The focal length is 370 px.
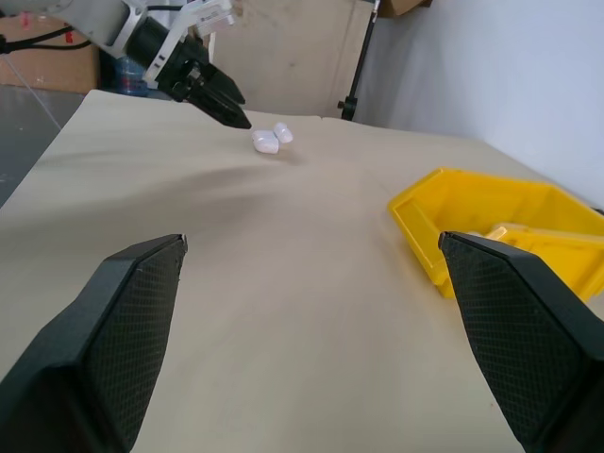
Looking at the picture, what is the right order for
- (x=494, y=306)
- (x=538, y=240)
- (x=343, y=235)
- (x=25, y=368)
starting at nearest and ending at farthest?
(x=25, y=368) < (x=494, y=306) < (x=538, y=240) < (x=343, y=235)

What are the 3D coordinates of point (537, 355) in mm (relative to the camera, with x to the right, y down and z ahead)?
(42, 23, 65)

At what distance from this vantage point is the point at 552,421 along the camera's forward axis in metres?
0.06

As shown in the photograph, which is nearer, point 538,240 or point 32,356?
point 32,356

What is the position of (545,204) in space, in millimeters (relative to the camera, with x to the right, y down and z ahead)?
(287, -25, 426)

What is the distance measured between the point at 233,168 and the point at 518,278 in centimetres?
41.4

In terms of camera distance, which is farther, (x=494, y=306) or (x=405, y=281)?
(x=405, y=281)

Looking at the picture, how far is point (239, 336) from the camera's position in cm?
24.3

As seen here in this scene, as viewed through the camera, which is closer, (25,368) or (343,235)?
(25,368)

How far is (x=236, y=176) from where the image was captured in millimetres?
442

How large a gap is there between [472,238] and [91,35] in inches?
15.32

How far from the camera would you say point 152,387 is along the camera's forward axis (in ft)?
0.25

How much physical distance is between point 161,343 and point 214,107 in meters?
0.37

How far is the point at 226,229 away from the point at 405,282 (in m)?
0.17

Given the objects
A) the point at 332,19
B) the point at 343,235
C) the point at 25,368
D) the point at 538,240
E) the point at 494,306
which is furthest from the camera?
the point at 332,19

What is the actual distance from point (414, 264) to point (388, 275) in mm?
38

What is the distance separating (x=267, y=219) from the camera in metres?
0.38

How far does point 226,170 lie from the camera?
45.0cm

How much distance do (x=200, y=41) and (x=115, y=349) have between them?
0.40 m

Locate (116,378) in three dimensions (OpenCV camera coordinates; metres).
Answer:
(-0.030, 0.026, 0.062)

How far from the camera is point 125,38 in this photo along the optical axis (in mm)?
355

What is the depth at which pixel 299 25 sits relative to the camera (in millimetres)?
943

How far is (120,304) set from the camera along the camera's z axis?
0.07 metres
